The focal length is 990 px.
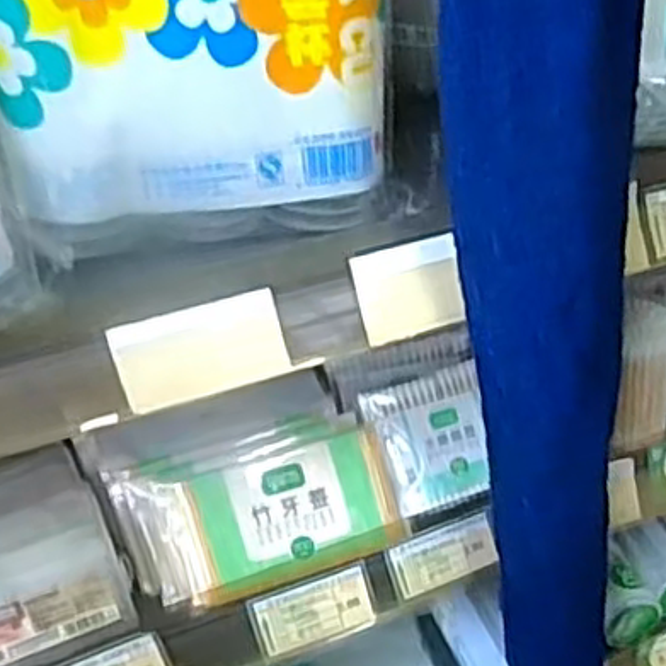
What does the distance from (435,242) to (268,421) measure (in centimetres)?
15.7

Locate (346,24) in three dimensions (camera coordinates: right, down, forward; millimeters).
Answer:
(7, -114, 398)

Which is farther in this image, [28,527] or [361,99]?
[28,527]

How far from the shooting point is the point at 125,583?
494mm

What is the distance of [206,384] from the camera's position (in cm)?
41.5

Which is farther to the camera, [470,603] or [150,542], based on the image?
[470,603]

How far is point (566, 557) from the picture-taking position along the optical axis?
0.476m

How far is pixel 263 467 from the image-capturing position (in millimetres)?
511

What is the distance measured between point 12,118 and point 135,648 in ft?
0.813

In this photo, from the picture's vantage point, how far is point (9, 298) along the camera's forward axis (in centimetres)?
40.4

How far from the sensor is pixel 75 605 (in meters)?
0.477

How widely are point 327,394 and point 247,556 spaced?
100mm

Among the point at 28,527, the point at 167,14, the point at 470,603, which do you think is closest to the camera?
the point at 167,14

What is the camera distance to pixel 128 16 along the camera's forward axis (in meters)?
0.378

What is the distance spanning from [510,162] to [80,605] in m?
0.285

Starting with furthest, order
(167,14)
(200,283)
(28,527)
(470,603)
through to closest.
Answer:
(470,603) > (28,527) > (200,283) > (167,14)

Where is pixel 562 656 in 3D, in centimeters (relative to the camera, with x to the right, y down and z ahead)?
(12.5, 17.7, 51.5)

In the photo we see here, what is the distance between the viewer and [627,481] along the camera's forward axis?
549mm

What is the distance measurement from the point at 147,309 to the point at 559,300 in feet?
0.554

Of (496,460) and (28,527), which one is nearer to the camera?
(496,460)

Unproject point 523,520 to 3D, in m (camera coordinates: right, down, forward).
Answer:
(0.092, 0.090, 0.465)

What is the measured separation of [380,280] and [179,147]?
92mm

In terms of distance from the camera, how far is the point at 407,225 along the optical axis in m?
0.456
